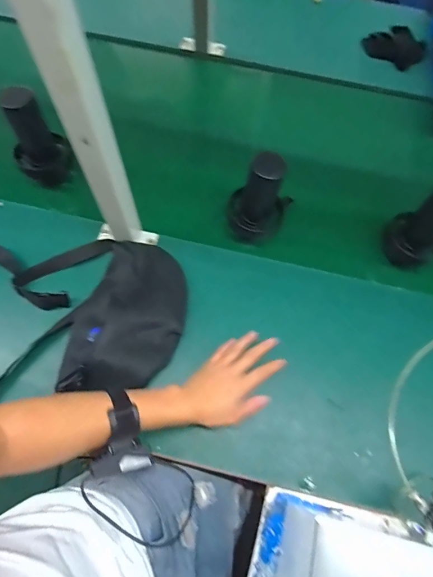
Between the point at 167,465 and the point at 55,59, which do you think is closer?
the point at 55,59

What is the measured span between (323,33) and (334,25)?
4.3 cm

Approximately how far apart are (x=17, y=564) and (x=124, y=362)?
0.24 meters

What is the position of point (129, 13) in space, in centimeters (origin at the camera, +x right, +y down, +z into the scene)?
(-29.8, -93.7, 127.0)

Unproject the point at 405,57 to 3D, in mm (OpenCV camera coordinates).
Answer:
(460, -564, 901)

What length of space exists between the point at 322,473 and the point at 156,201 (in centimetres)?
72.8

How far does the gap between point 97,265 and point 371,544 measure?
22.42 inches

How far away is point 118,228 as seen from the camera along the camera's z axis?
2.058ft

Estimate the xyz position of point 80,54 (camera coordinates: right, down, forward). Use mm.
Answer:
(-136, -235, 375)

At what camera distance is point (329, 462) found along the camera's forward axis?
52.5cm

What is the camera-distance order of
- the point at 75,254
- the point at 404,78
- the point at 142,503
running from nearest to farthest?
the point at 142,503 < the point at 75,254 < the point at 404,78

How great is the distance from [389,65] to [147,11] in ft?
2.80

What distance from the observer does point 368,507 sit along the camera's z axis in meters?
0.50

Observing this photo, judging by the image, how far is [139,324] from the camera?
0.54m

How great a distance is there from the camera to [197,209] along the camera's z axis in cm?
98.1

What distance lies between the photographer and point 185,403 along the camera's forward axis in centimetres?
47.4

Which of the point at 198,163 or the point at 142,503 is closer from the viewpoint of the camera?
the point at 142,503

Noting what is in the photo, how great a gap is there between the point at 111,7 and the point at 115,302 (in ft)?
4.00

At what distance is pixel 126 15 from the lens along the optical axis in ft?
4.18

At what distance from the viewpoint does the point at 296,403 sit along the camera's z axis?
23.22 inches

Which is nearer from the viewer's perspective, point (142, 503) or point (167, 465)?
point (142, 503)

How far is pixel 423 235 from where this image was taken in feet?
2.04

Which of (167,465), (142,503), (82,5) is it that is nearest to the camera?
(142,503)
